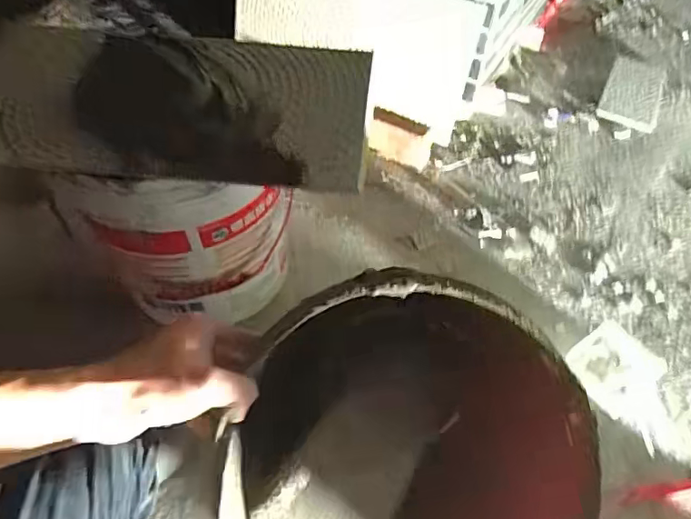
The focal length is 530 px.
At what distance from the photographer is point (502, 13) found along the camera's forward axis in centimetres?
105.2

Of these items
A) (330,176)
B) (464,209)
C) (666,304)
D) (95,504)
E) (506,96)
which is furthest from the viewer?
(506,96)

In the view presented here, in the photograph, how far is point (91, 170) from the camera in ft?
2.08

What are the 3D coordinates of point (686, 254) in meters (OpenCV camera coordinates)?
(0.665, -0.011, 0.997)

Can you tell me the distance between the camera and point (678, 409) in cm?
80.1

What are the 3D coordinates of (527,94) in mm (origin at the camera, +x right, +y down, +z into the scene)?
(447, -405, 1277)

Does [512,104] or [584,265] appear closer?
[584,265]

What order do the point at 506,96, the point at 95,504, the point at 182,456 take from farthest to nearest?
the point at 506,96
the point at 182,456
the point at 95,504

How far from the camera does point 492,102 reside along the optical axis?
1239mm

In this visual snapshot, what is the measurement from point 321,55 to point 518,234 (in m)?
0.51

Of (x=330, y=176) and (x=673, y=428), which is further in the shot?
(x=673, y=428)

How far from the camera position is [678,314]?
915 mm

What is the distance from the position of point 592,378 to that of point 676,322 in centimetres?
22.0

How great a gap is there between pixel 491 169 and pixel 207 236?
0.69 meters

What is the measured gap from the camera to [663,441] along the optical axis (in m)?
0.77

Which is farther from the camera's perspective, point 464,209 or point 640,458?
point 464,209

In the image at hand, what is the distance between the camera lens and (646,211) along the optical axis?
3.486ft

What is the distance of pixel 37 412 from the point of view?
34.3 centimetres

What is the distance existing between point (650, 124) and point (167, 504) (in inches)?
50.60

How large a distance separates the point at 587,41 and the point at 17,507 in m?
1.67

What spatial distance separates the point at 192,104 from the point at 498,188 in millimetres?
706

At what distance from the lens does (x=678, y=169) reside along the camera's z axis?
1135 millimetres

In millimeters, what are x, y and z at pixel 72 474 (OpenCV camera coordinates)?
(-246, 194, 495)
